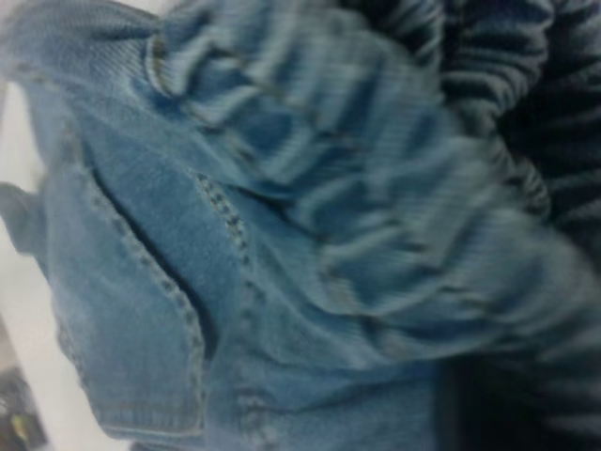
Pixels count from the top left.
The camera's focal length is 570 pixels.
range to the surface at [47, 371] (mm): 643
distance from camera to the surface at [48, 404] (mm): 696
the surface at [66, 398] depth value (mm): 605
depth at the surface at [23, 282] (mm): 635
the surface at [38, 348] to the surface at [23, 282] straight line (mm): 78
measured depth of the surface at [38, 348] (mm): 651
